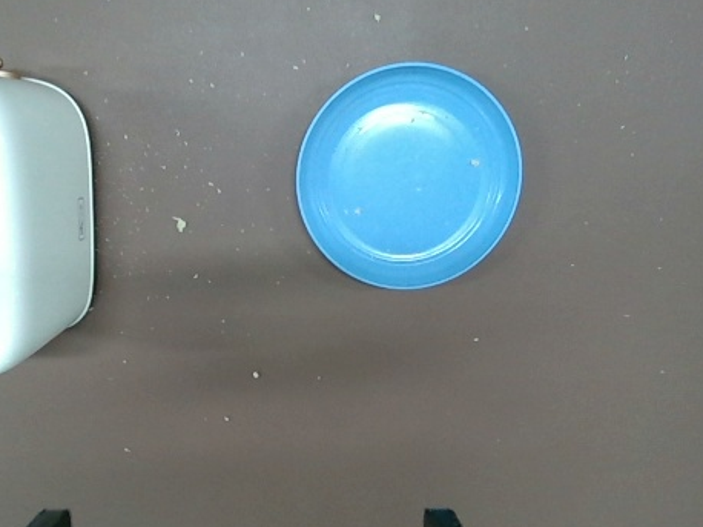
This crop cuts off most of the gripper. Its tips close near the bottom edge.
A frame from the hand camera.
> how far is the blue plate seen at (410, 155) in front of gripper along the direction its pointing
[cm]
38.6 centimetres
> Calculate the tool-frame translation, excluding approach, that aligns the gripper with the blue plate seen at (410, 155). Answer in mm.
right 120 millimetres, up 156 millimetres
